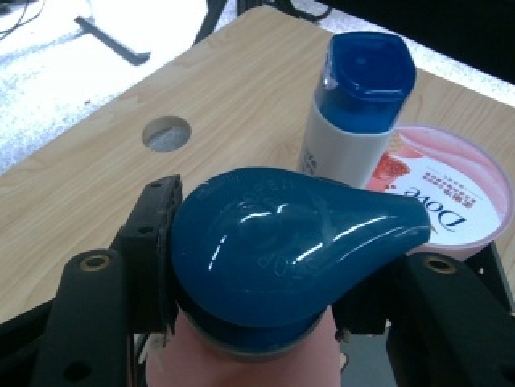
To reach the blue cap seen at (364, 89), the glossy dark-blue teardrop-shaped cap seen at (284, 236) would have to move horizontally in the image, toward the right.
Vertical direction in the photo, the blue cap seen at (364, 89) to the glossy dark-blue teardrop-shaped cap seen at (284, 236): down.
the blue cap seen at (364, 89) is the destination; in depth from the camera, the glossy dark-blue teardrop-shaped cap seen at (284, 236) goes farther
